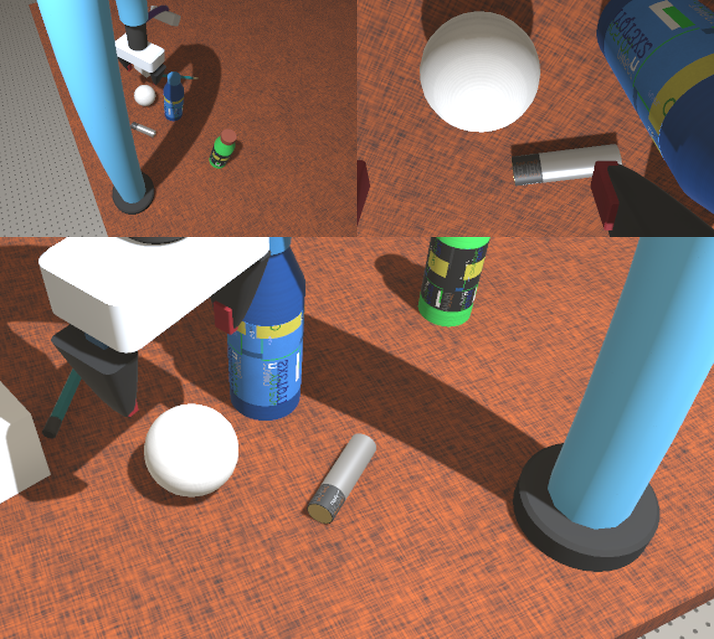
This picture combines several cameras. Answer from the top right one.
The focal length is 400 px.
[request] How far is the battery in front of your fingers, counting only the direction they point in meters? Answer in JSON.
[reply] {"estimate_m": 0.086}
[request] Would lining up on the battery mean heading right? Answer in JSON.
[reply] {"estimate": true}
[request] How far is the ball beyond where the jaws currently end, along the gripper axis in meters? Answer in JSON.
[reply] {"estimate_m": 0.046}
